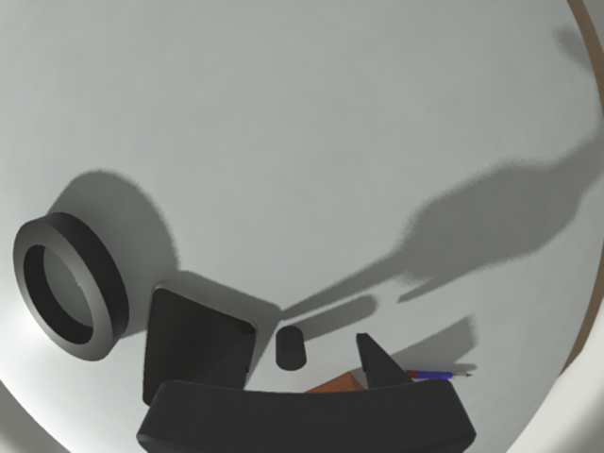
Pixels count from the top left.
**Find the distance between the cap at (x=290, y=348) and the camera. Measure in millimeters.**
125 mm

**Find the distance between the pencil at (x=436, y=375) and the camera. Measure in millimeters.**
169 mm

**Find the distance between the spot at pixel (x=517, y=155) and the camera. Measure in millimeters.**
132 mm

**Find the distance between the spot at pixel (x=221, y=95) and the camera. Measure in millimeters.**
110 mm

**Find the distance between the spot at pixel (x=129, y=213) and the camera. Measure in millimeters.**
120 mm

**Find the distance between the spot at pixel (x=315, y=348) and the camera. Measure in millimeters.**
153 mm

